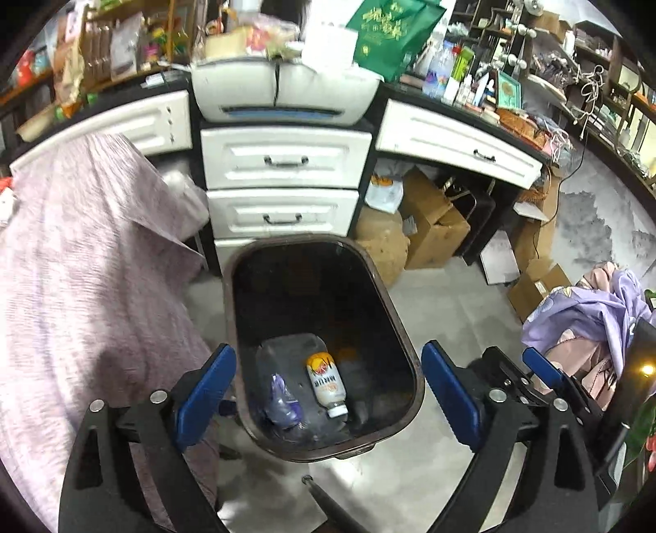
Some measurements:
Q1. What distance is there between the surface at x=386, y=265 and the surface at x=315, y=167 in centimeters? Use a full sentence.
A1. distance from the surface at x=386, y=265 to the surface at x=315, y=167 is roughly 45.6 centimetres

Q2. what is distance of the dark brown trash bin to the camera
(Unit: centimeters) Use a full sentence.
A2. The dark brown trash bin lies at roughly 29.9 centimetres from the camera.

Q3. Which one's nearer, the surface at x=395, y=194 or the surface at x=311, y=163? Use a full sentence.
A3. For the surface at x=395, y=194 versus the surface at x=311, y=163, closer to the camera is the surface at x=311, y=163.

